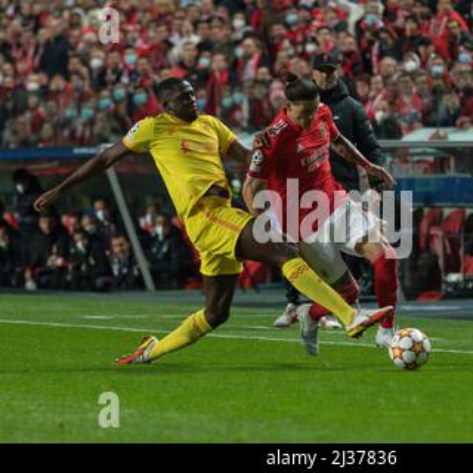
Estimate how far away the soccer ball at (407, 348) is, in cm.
1334.4
